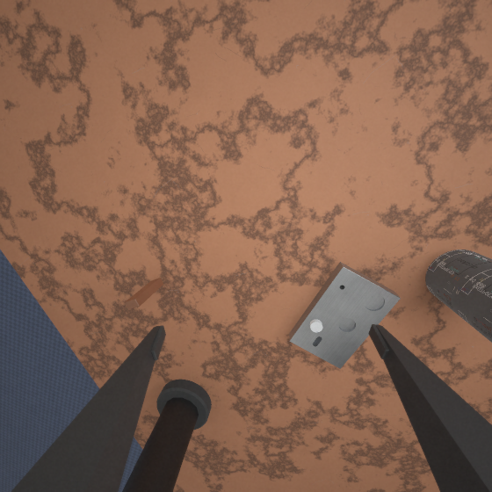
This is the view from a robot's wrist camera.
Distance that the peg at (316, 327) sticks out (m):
0.006 meters
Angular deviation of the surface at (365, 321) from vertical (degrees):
90°
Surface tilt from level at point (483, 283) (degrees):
90°
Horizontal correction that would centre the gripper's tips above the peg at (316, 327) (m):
0.128 meters
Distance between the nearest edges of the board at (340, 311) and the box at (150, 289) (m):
0.196 meters
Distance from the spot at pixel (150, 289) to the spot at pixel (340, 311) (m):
0.251 meters
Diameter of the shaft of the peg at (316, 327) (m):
0.016 meters
